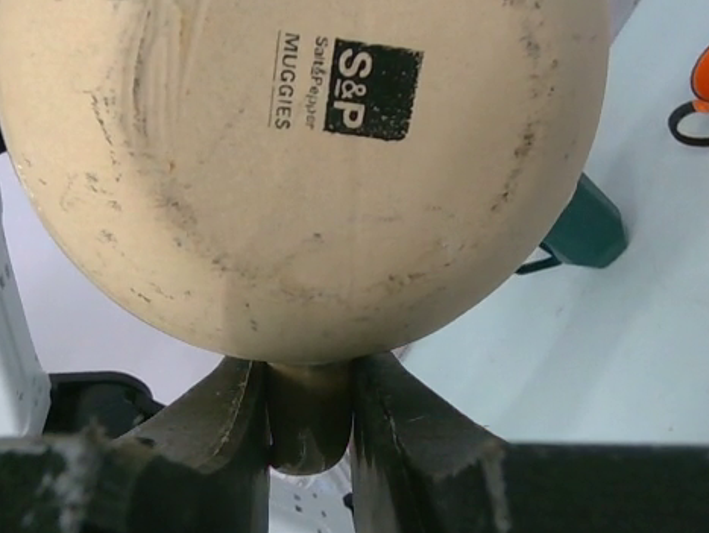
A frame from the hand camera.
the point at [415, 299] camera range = 9 centimetres
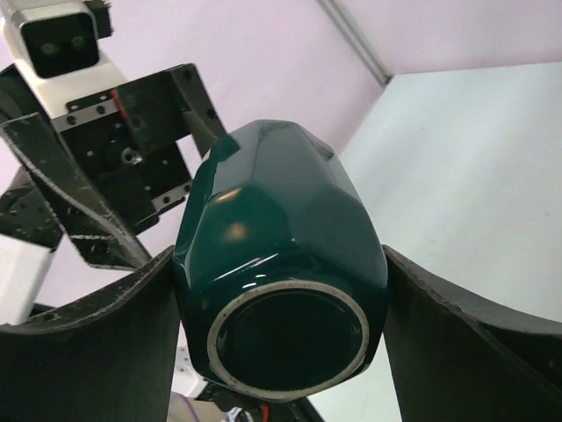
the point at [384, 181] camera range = 70 centimetres
